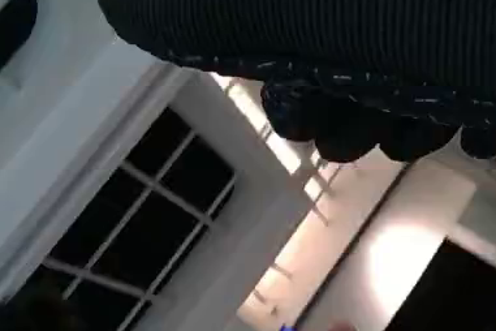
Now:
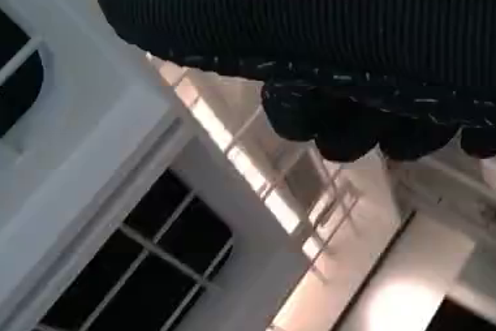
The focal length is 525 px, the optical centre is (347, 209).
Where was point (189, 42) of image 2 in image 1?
on the gripper
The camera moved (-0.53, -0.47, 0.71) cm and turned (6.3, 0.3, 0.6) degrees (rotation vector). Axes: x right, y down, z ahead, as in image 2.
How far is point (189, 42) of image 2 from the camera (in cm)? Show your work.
Same point in image 1: it moves with the camera, so can't triangulate
Estimated depth: about 7.7 cm
